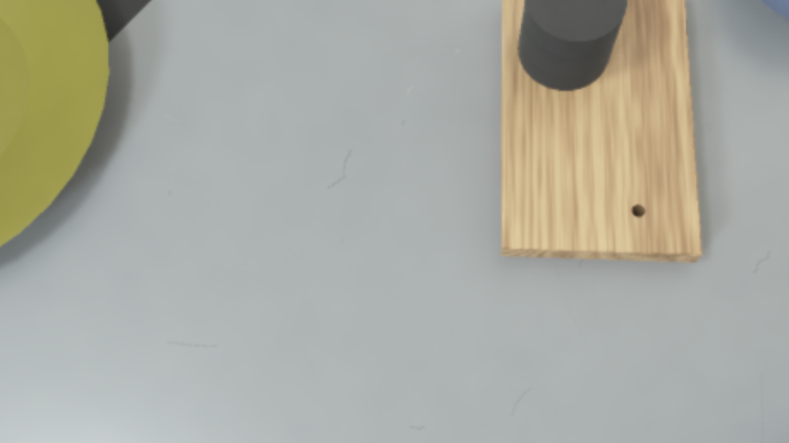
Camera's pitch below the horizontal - 73°
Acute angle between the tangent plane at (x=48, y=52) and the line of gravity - 67°
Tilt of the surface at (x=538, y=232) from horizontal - 0°
